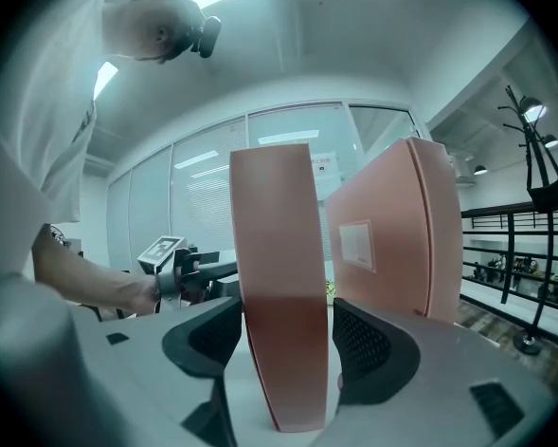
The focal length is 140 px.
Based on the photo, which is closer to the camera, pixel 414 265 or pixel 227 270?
pixel 414 265

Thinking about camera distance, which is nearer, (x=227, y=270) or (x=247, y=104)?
(x=227, y=270)

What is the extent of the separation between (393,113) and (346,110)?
0.74 meters

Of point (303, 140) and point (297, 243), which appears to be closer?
point (297, 243)

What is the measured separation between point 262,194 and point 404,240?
0.12m

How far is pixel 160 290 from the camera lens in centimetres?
14.6

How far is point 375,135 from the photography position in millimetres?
1393

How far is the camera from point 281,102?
1353 millimetres

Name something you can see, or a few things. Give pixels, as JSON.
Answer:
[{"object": "coat stand", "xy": [538, 176]}]

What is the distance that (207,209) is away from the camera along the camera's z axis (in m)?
1.44

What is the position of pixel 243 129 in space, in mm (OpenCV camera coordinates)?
(-397, -1047, 1422)

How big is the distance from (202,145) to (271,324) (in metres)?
1.97

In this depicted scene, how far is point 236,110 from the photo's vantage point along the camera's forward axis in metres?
1.44

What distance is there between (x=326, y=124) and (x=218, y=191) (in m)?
1.32

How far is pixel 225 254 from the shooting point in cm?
18.7

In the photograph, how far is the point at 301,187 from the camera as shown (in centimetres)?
8.4

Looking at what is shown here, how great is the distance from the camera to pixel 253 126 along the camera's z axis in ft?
4.60

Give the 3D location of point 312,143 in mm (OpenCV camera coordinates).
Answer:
(322, -793, 1296)
